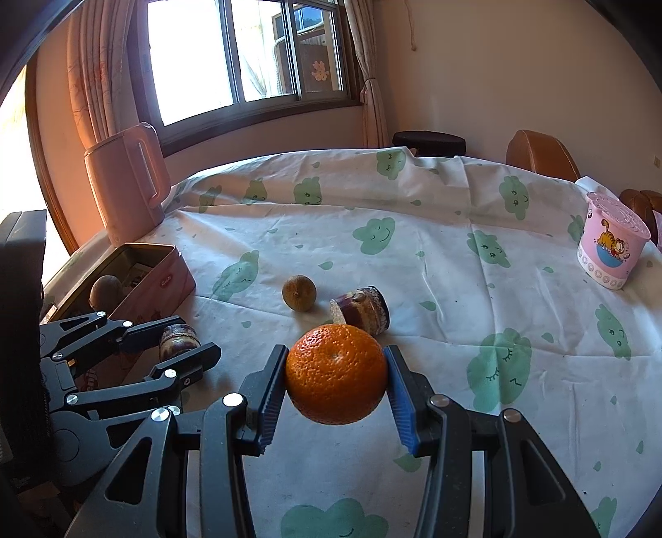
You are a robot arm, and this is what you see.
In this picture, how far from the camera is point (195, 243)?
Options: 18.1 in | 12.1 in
12.1 in
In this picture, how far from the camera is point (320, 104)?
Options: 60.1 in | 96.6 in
60.1 in
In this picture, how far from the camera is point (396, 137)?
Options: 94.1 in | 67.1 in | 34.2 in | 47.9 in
67.1 in
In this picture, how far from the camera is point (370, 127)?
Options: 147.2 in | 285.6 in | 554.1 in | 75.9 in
75.9 in
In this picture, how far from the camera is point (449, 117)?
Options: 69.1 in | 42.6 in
69.1 in
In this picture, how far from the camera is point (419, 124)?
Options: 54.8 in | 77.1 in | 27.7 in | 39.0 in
77.1 in
